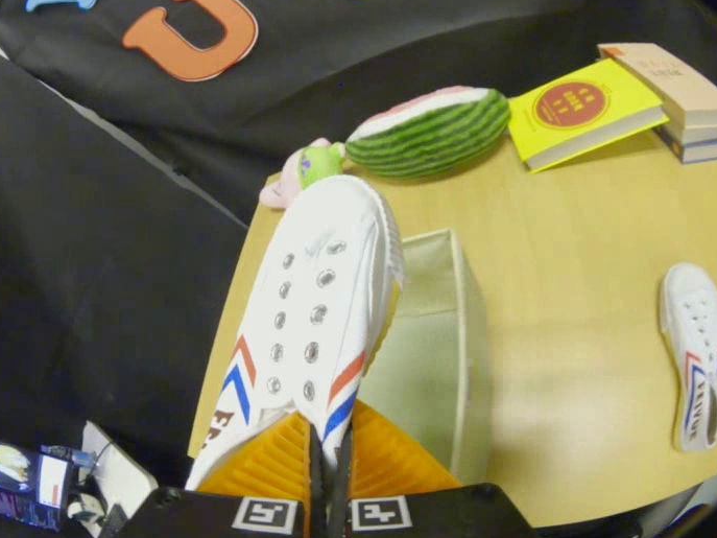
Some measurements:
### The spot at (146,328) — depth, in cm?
80.6 cm.

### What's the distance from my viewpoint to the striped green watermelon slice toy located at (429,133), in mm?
467 mm.

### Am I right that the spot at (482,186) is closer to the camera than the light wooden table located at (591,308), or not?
No.

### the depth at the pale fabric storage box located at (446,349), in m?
0.393 m.

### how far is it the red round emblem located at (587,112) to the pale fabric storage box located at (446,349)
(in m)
0.463 m.

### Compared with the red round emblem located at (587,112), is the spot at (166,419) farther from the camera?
Yes.

